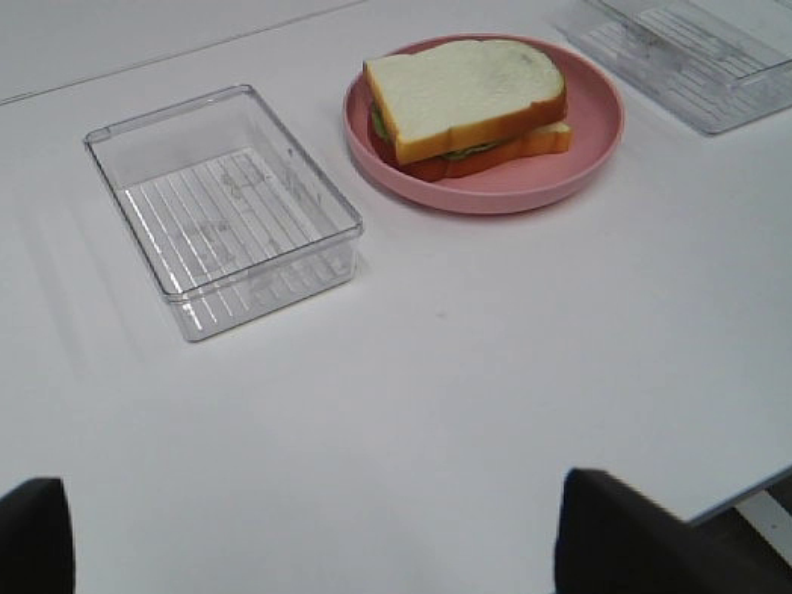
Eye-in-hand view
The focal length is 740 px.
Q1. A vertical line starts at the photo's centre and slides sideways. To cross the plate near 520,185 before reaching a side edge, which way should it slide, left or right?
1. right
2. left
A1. 1

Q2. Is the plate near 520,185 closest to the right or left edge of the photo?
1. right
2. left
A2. 1

